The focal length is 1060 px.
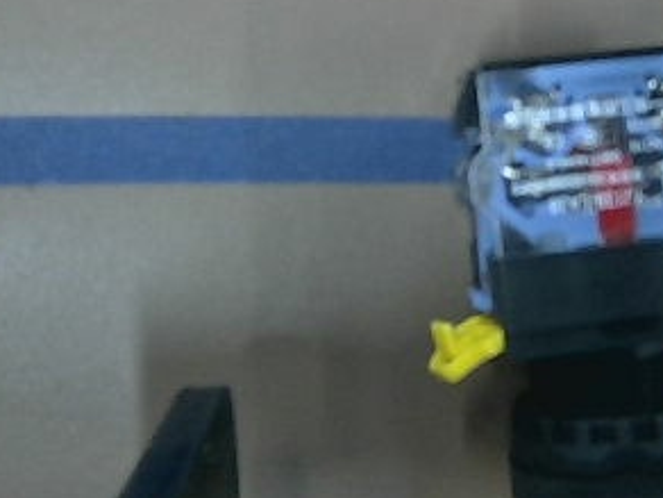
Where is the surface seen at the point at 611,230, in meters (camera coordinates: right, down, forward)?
(0.036, -0.002, 0.133)

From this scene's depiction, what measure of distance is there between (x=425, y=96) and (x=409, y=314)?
0.111ft

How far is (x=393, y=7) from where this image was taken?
15.8cm

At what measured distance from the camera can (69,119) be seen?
6.34 inches

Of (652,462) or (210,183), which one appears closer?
(652,462)

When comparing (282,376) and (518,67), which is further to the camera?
(282,376)

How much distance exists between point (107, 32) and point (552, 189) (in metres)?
0.071

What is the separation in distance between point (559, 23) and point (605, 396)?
2.25 inches

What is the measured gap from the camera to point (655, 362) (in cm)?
14.0

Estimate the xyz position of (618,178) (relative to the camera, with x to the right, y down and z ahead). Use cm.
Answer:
(3.7, -0.9, 13.3)

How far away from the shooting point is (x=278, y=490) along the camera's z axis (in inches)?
6.65

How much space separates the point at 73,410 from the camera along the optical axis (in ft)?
0.549

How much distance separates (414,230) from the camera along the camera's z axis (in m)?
0.163

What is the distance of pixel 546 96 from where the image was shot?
0.133m

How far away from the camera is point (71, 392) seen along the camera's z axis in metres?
0.167

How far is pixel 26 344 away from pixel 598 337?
8.5cm

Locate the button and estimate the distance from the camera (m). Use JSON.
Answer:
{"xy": [614, 349], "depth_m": 0.137}
